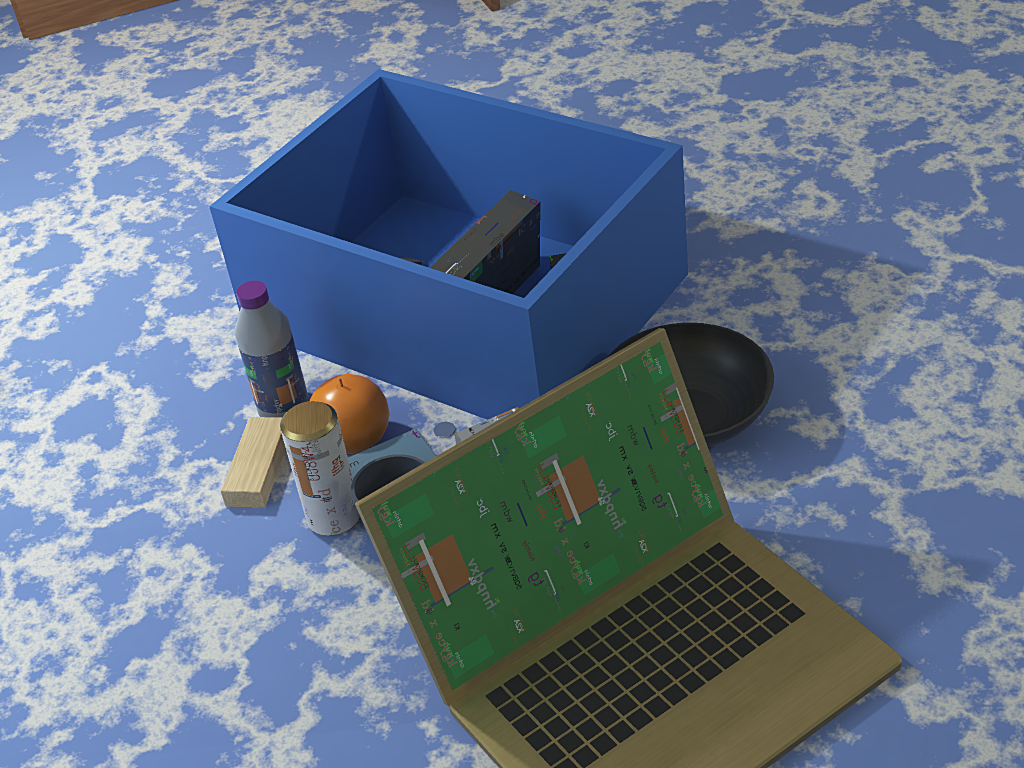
<question>From this vantage point, how far off is the coin at (x=444, y=429), in feet? Roughly is fine. Digits only.</question>
<answer>5</answer>
<question>Camera-to-can at (x=320, y=467) range, in feet? Roughly is fine. Digits only.</question>
<answer>5</answer>
<question>How far from the camera would you say the laptop at (x=611, y=588) is, in feet? Roughly is fine. Digits only.</question>
<answer>5</answer>
<question>What distance separates the surface at (x=882, y=654) from the camera, in feet? Roughly is fine. Digits only.</question>
<answer>4</answer>
<question>whats closer to the camera the surface at (x=778, y=595) or the surface at (x=427, y=359)</question>
<answer>surface at (x=778, y=595)</answer>
<question>Give me the range from the camera to the bottle at (x=268, y=352). Give it in feet. Roughly is fine. Digits only.</question>
<answer>5</answer>
<question>Estimate depth: the surface at (x=322, y=91). Give it in feet. Roughly is fine. Digits only.</question>
<answer>7</answer>
<question>Along the viewing direction, how far away is the surface at (x=349, y=198), in feet? Roughly is fine. Digits only.</question>
<answer>6</answer>
